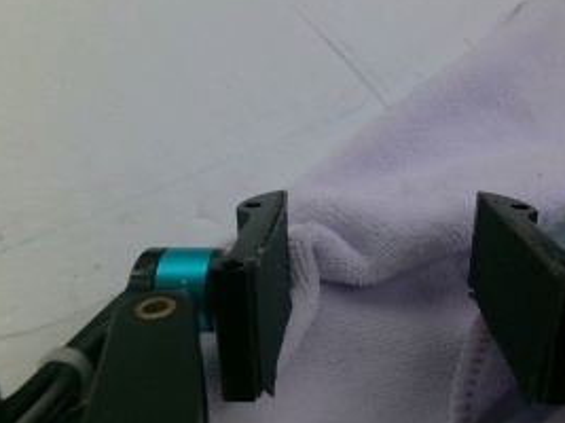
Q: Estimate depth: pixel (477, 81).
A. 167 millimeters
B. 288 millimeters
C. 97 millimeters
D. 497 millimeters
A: A
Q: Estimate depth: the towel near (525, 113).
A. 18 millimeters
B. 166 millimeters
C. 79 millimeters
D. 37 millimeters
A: B
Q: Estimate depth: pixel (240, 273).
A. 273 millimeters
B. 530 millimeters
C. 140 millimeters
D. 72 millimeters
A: D
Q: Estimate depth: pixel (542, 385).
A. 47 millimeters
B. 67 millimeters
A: B
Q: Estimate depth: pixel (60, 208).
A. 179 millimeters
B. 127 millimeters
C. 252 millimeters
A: B
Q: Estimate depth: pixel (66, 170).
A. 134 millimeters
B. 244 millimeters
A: A
